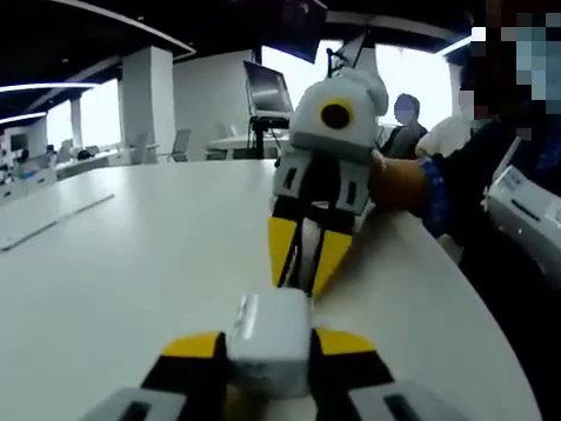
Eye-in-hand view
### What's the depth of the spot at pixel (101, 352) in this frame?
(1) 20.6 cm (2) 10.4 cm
2

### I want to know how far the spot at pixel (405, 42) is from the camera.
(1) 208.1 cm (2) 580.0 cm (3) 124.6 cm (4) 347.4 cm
4

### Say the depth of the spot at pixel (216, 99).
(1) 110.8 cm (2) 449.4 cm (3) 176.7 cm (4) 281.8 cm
2

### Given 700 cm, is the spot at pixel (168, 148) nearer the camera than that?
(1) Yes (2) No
1

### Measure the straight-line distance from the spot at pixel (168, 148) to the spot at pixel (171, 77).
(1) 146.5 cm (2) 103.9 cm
1

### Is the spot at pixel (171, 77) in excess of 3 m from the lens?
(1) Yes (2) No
1

